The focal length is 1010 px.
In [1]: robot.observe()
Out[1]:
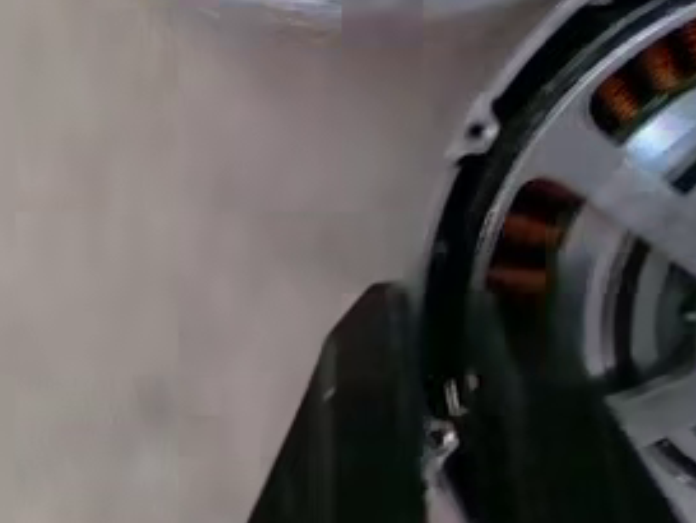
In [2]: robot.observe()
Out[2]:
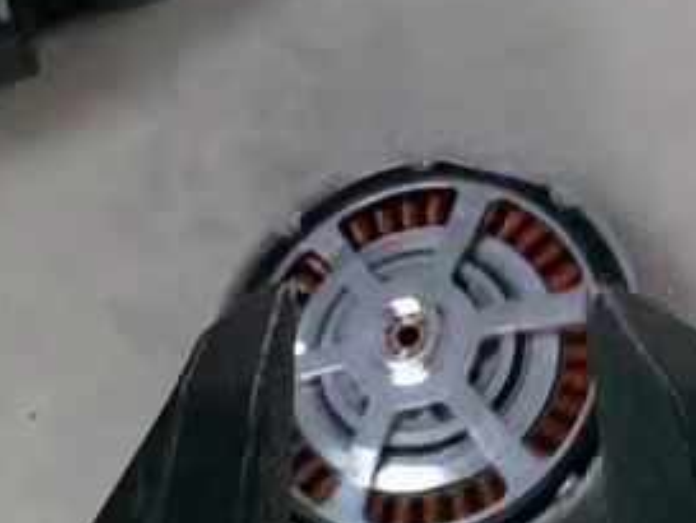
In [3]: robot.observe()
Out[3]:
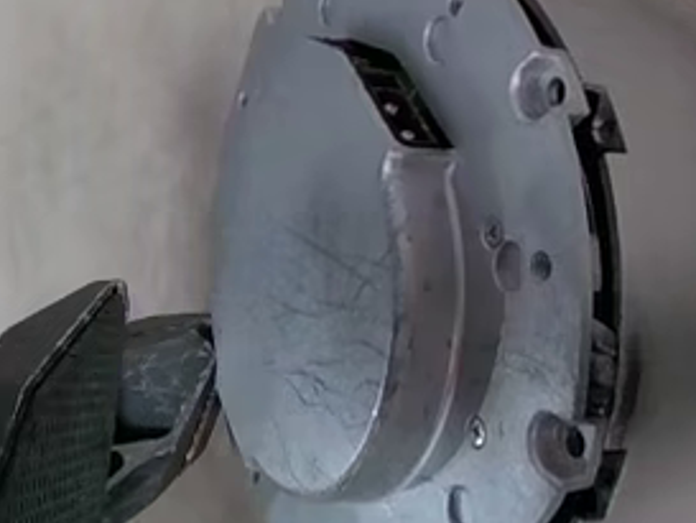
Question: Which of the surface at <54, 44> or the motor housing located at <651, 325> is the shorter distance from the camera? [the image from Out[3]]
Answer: The motor housing located at <651, 325>.

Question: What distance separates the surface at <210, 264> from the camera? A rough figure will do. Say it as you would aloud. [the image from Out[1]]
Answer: Thirteen centimetres.

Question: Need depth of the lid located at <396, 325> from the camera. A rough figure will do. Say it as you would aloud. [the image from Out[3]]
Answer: Ten centimetres.

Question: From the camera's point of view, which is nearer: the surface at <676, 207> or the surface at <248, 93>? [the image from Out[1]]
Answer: The surface at <676, 207>.

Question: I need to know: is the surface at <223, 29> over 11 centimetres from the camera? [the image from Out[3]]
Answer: Yep.

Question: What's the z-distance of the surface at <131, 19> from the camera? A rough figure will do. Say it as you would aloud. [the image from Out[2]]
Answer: Thirty-two centimetres.

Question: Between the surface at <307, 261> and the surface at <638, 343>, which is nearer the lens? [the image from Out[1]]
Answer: The surface at <638, 343>.

